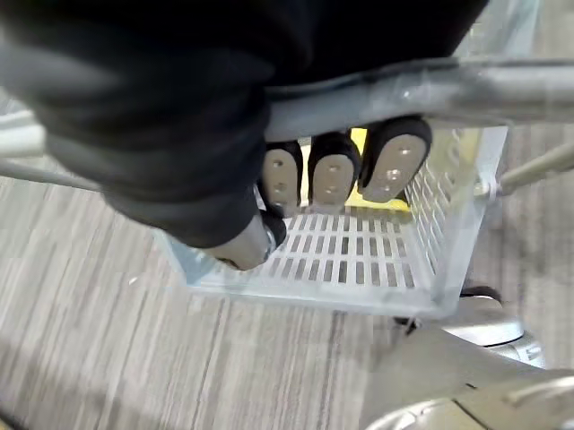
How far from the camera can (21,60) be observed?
0.136 ft

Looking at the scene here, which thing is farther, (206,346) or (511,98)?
(206,346)

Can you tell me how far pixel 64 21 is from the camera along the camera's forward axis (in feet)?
0.13

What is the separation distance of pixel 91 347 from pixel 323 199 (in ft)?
3.38

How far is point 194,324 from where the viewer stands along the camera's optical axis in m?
0.78

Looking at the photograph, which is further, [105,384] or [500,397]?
[105,384]

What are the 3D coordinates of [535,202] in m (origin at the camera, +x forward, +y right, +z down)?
(0.566, 0.541, -0.048)

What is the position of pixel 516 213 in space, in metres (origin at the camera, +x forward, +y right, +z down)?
(0.569, 0.500, -0.026)

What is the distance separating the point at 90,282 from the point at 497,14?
1.11m

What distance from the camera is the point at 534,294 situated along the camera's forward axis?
525 millimetres

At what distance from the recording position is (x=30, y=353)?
0.88 meters

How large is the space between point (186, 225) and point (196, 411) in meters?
0.82

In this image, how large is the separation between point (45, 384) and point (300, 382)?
82.2 cm

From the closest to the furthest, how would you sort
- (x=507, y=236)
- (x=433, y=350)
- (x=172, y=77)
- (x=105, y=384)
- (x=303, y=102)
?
(x=172, y=77) < (x=303, y=102) < (x=433, y=350) < (x=507, y=236) < (x=105, y=384)

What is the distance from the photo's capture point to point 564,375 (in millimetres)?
134

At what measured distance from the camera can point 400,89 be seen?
0.07 meters

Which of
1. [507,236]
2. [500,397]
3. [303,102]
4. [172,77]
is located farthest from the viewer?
[507,236]

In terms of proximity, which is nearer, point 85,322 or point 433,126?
point 433,126

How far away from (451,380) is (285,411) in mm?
597

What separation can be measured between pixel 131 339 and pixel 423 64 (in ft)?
3.17

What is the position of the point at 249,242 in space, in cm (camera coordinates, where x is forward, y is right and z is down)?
(9.4, -1.0, 0.6)

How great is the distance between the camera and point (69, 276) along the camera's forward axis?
3.018ft

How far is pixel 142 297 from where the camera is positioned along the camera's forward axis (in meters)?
0.84
